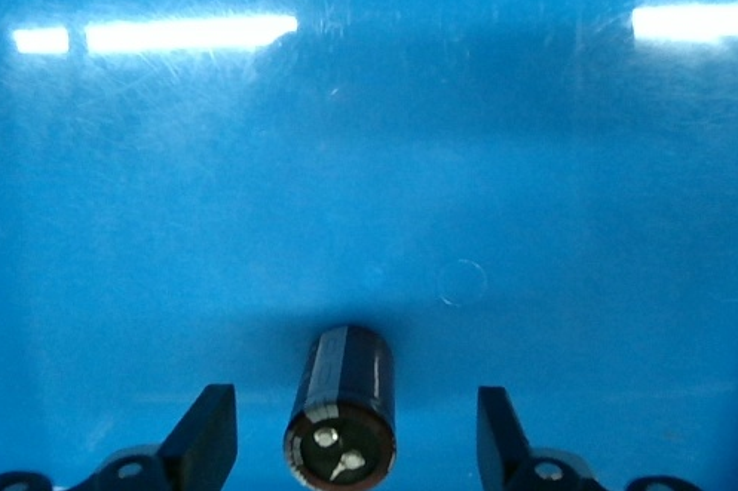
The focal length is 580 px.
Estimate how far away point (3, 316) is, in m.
0.191
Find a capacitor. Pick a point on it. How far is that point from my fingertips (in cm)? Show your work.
Where the fingertips would meet: at (354, 431), depth ≈ 16.4 cm
Capacitor: at (343, 408), depth ≈ 15.4 cm
Ahead = object depth - fingertip depth = 15.4 - 16.4 = -1.0 cm
Right of the fingertips ≈ -0.2 cm
Down from the fingertips ≈ -1.0 cm
Total distance = √(ahead² + right² + down²) = √((-1.0)² + (-0.2)² + (-1.0)²) = 1.4 cm
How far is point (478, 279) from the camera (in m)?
0.190
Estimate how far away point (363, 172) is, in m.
0.180
